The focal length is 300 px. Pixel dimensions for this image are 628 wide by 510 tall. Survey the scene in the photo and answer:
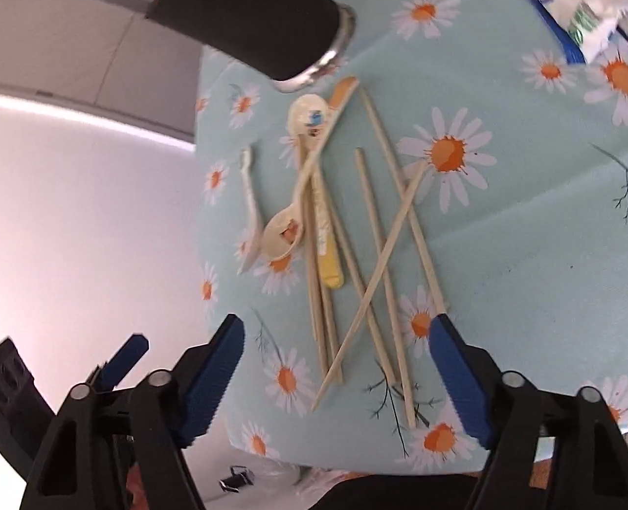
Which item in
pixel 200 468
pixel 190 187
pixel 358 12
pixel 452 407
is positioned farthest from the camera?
pixel 190 187

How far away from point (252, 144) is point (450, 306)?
252 millimetres

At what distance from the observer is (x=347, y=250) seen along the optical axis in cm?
20.3

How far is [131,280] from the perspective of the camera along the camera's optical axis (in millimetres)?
1205

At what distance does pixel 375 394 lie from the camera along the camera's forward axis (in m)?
0.182

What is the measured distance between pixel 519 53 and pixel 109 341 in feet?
4.754

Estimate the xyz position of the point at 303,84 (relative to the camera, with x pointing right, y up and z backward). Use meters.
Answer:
(-0.012, 0.161, -0.253)

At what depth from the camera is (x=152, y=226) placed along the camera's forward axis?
136.2cm

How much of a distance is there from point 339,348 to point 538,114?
200mm

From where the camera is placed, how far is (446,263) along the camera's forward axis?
15.9cm

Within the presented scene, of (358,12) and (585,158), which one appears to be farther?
(358,12)

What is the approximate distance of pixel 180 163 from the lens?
1.590m

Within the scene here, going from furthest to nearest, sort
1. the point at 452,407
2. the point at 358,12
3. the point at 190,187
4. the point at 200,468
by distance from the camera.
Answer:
the point at 190,187 > the point at 200,468 > the point at 358,12 > the point at 452,407

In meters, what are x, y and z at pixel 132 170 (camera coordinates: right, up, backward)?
(-0.972, 0.434, -1.338)

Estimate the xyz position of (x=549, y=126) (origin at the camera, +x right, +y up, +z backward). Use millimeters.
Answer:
(129, 70, -116)

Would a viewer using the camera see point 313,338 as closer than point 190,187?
Yes

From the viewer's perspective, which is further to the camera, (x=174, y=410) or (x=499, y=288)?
(x=499, y=288)

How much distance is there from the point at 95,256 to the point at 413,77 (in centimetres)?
140.4

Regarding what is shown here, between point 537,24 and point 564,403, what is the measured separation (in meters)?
0.217

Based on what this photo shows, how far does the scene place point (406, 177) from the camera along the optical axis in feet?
0.590

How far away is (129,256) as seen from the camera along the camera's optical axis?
4.016 feet

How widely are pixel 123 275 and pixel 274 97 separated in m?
1.251

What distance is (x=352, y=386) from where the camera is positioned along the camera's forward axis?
194 millimetres
